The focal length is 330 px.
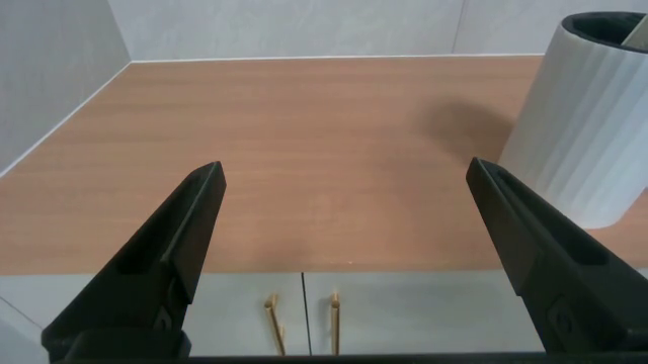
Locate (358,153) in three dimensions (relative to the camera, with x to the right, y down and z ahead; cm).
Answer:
(5.2, -4.4, 45.6)

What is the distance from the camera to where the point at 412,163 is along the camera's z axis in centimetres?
43.8

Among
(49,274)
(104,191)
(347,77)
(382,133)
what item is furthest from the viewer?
(347,77)

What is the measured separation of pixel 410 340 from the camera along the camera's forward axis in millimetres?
447

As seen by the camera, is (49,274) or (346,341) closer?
(49,274)

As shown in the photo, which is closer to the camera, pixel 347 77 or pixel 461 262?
pixel 461 262

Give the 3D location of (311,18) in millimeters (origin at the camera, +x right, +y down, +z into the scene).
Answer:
(-20, -347, 688)

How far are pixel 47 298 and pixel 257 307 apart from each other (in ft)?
0.713

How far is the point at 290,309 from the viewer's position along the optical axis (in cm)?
37.6

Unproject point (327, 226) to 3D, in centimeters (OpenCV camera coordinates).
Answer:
(0.7, 4.4, 35.0)

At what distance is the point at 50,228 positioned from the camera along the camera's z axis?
354 mm

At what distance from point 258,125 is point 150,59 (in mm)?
407

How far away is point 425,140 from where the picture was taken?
48.0cm

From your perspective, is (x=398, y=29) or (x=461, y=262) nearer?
(x=461, y=262)

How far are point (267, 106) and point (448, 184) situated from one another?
32.4 centimetres

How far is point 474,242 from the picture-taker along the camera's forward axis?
332mm

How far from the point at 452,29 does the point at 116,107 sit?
677 mm

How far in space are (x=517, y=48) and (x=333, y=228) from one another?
67.5 centimetres

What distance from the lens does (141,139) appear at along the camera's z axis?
1.597ft

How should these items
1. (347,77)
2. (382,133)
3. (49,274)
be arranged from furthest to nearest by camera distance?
1. (347,77)
2. (382,133)
3. (49,274)

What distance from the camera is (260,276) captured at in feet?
1.033

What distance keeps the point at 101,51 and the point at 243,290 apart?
594mm

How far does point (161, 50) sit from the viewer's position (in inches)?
28.49
